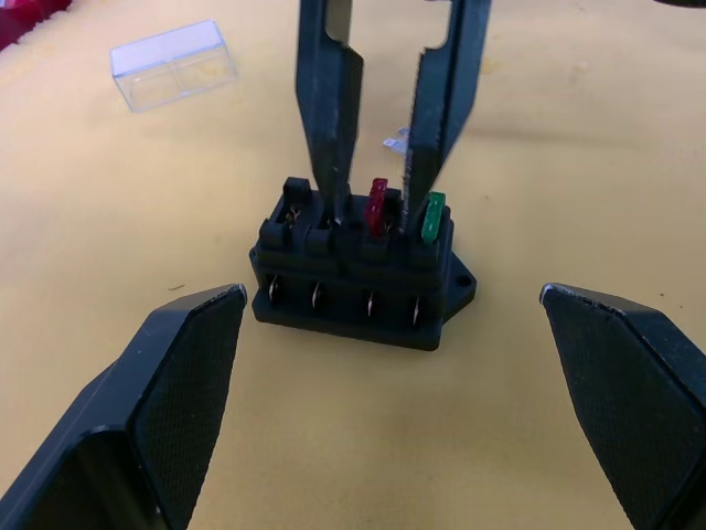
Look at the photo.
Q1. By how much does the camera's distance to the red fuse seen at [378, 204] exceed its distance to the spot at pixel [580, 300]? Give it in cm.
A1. 5 centimeters

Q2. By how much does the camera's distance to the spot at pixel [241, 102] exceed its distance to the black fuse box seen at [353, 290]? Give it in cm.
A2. 11 centimeters

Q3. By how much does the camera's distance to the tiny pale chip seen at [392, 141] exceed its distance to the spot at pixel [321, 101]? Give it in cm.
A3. 9 centimeters

